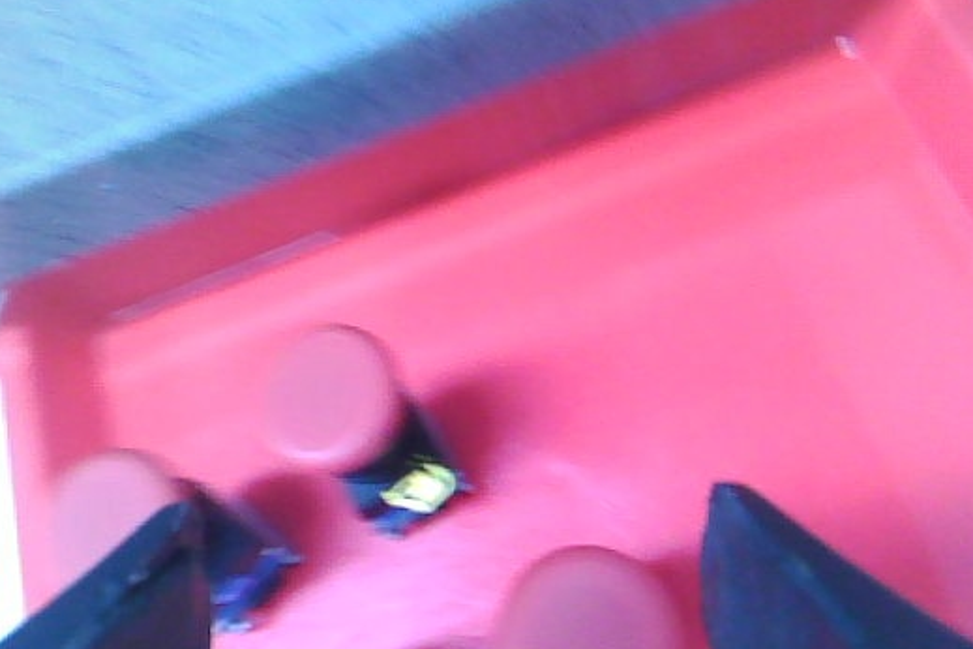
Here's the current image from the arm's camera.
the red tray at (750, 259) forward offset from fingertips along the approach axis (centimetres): 18
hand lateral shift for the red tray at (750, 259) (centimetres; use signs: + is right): 9
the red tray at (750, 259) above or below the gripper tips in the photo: above
